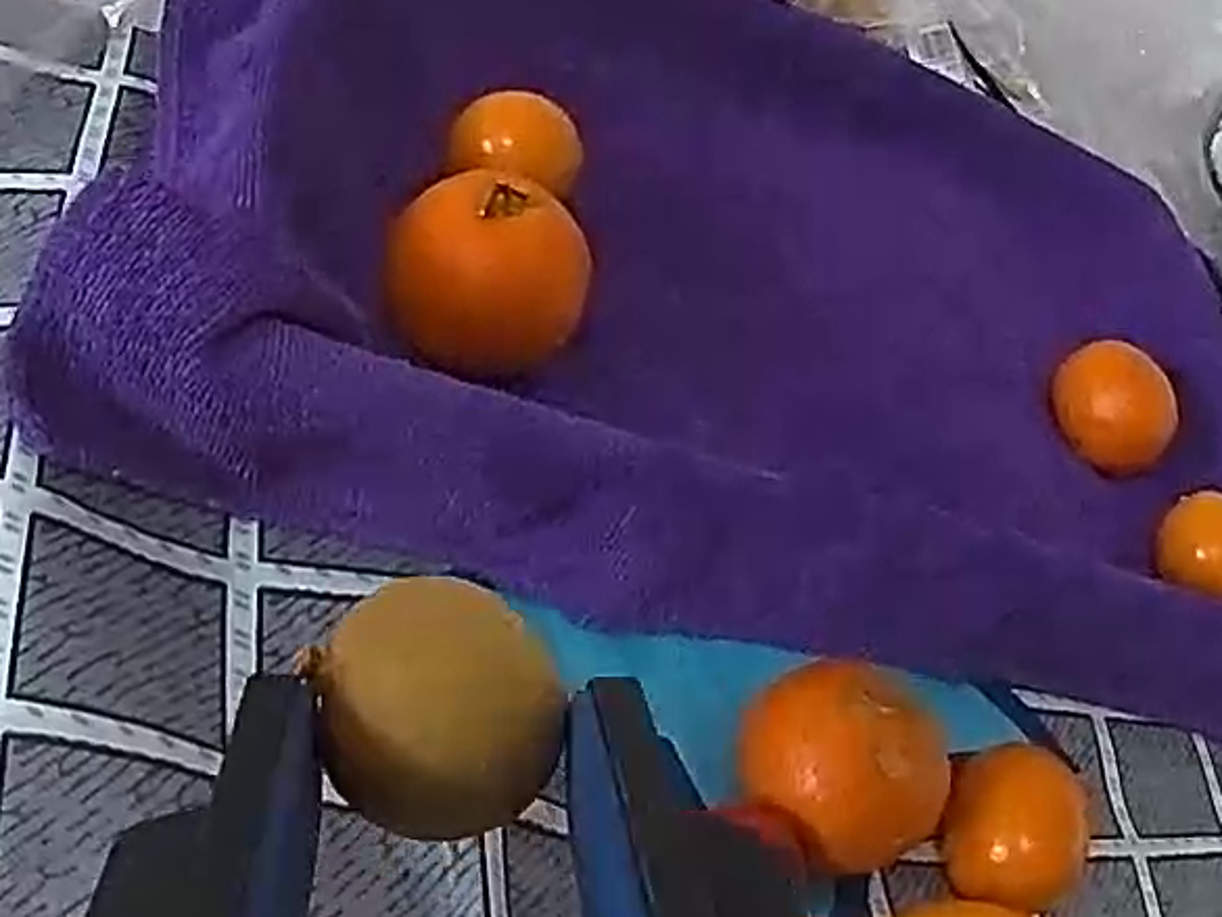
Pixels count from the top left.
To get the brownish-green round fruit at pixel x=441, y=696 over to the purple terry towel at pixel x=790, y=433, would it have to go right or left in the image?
right
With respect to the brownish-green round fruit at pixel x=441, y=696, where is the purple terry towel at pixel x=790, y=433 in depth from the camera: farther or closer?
farther
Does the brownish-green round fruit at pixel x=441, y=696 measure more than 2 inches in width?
no
